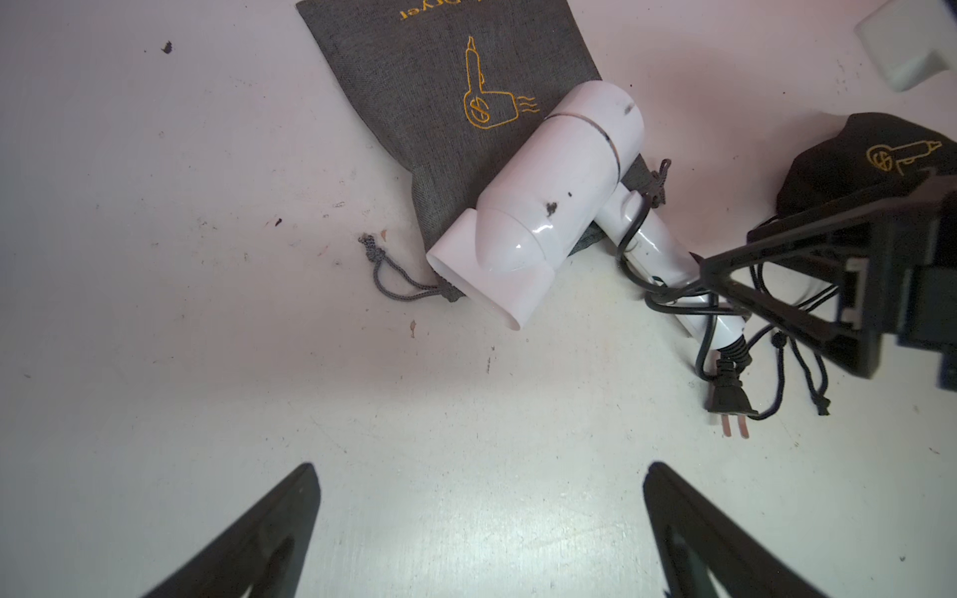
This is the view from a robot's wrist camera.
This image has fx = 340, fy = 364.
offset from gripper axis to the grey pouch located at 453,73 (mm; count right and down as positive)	(-19, -112)
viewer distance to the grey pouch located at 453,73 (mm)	240
